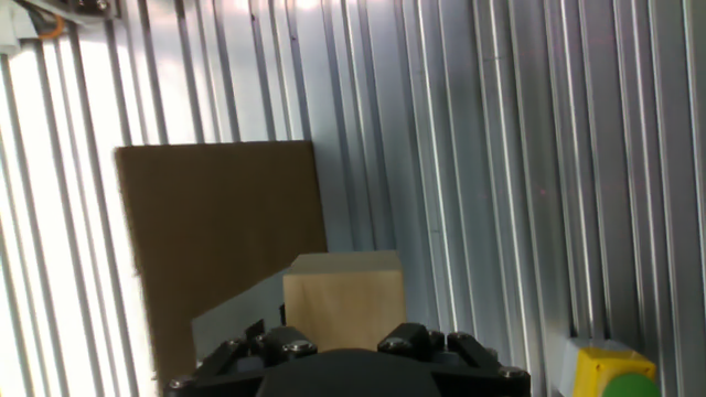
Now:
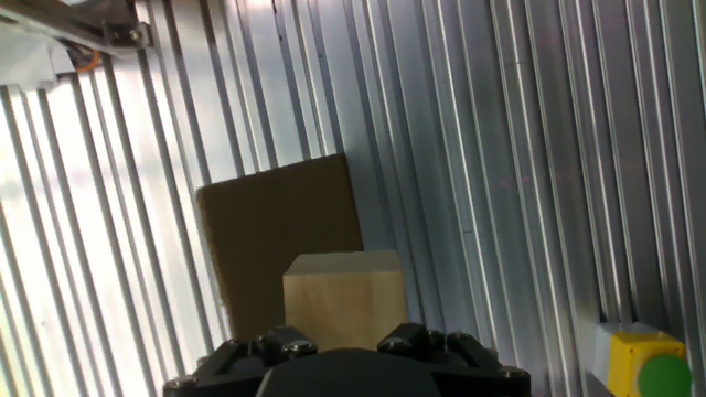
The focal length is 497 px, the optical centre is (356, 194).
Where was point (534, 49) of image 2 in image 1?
[515, 44]
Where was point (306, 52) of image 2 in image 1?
[277, 33]
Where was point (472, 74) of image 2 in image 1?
[449, 67]
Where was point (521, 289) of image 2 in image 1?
[488, 295]
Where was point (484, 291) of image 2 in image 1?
[450, 295]
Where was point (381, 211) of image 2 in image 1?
[346, 203]
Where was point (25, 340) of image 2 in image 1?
out of view
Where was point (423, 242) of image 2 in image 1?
[388, 238]
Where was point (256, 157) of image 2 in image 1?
[220, 138]
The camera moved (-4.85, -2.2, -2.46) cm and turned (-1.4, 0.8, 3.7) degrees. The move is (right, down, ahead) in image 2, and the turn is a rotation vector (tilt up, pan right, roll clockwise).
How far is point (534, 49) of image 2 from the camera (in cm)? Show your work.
In image 1: (515, 44)
Lens distortion: small
Corrected for the turn = (515, 44) rotated by (1.4, -0.8, -3.7) degrees = (498, 22)
Disparity in x = 498 − 534 = -36 px
Pixels from centre = 498 − 356 = 142 px
Depth = (focal length × move right − pixels from centre × move ahead) ÷ disparity = (497 × (-4.85) − 142 × (-2.46)) ÷ (-36) = (-2410.45 − (-349.32)) ÷ (-36) = -2061.13 ÷ (-36) = 57.3 cm
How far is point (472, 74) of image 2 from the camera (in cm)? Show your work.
In image 1: (449, 67)
Lens distortion: small
Corrected for the turn = (449, 67) rotated by (1.4, -0.8, -3.7) degrees = (434, 49)
Disparity in x = 434 − 472 = -38 px
Pixels from centre = 434 − 356 = 78 px
Depth = (focal length × move right − pixels from centre × move ahead) ÷ disparity = (497 × (-4.85) − 78 × (-2.46)) ÷ (-38) = (-2410.45 − (-191.88)) ÷ (-38) = -2218.57 ÷ (-38) = 58.4 cm
